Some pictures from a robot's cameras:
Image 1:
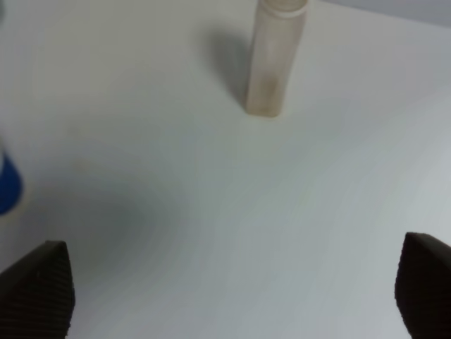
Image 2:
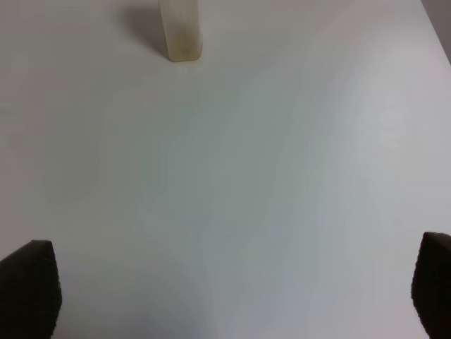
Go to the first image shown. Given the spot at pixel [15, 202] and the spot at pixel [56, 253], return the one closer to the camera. spot at pixel [56, 253]
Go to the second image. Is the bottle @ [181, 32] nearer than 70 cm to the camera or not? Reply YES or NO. YES
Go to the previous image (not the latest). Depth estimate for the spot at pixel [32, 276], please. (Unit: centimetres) 9.7
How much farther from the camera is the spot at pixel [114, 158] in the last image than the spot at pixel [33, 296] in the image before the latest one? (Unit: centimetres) 29.4
